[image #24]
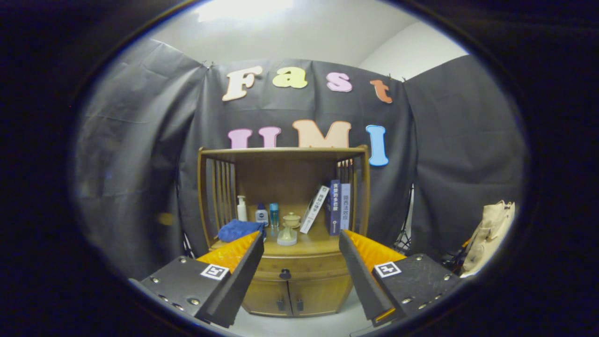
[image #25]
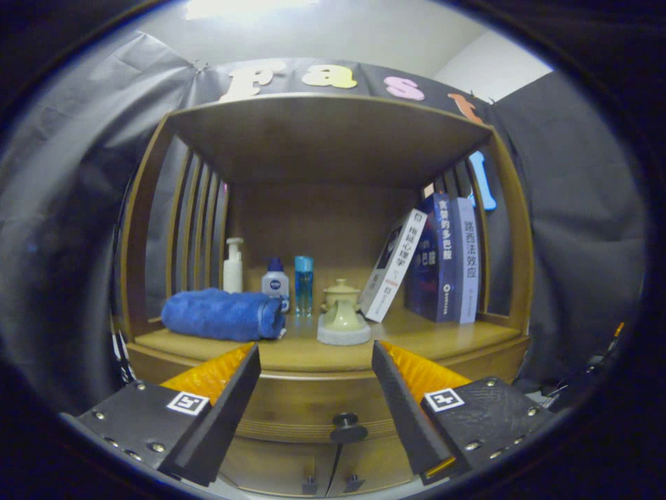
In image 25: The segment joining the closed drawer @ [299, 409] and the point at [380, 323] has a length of 9.7 in.
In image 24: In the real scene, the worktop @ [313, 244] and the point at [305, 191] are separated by 13.8 in, point to point.
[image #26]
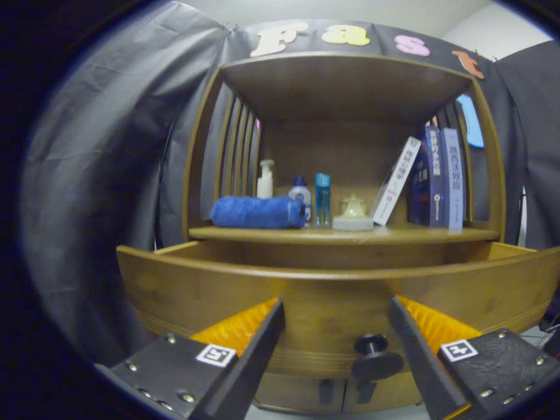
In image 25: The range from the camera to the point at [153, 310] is 19.6 in.
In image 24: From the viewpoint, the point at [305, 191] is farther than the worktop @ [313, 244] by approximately 11.3 in.
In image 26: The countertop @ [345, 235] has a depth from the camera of 11.8 in.
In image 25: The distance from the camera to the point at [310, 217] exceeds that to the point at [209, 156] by 7.7 in.
